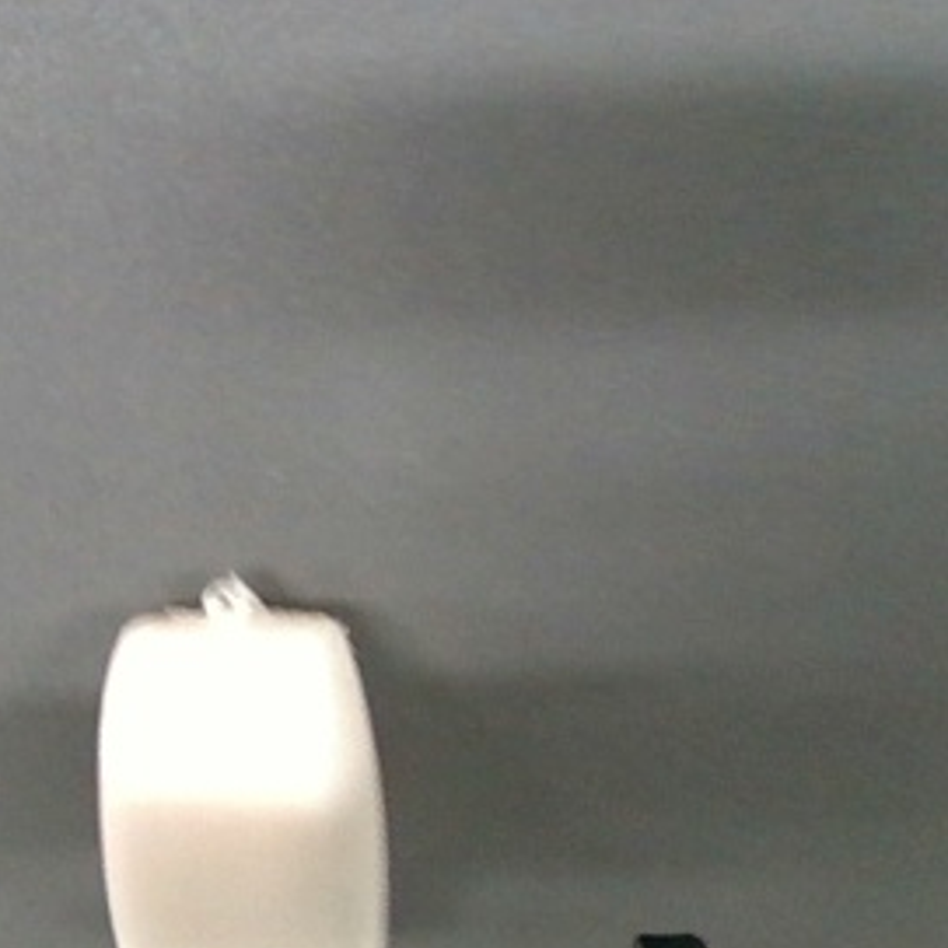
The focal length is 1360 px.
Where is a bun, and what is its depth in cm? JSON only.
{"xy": [243, 816], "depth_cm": 19.0}
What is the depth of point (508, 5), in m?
0.172
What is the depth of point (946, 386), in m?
0.187
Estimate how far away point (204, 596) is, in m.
0.207
